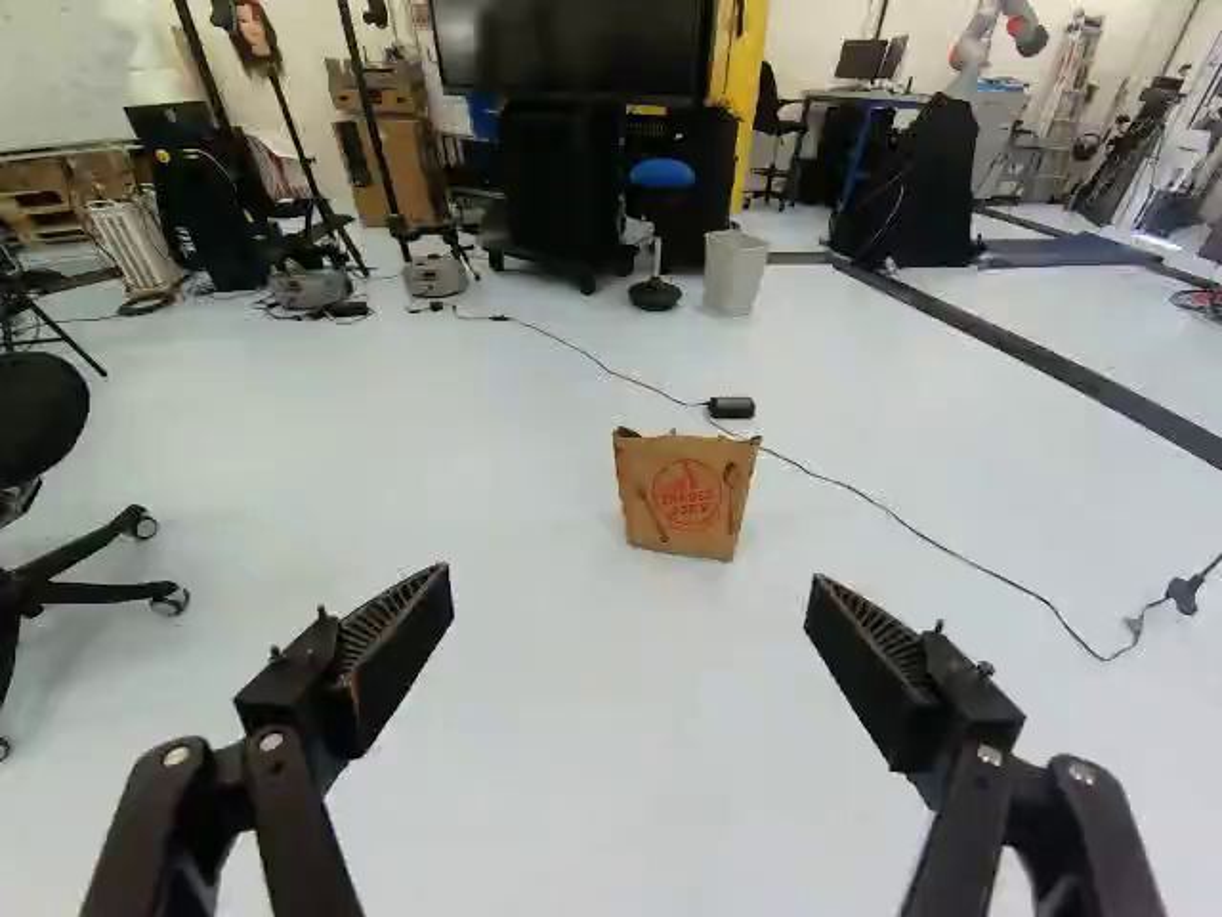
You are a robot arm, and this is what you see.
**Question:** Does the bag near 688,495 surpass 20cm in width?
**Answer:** Yes.

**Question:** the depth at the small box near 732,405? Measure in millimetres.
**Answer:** 1794mm.

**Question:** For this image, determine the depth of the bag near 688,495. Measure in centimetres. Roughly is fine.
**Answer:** It's 120cm away.

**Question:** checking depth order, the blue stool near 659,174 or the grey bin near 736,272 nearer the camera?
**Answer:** Going with the blue stool.

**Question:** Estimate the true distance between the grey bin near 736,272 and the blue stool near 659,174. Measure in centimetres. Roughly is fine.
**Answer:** Best guess: 64cm.

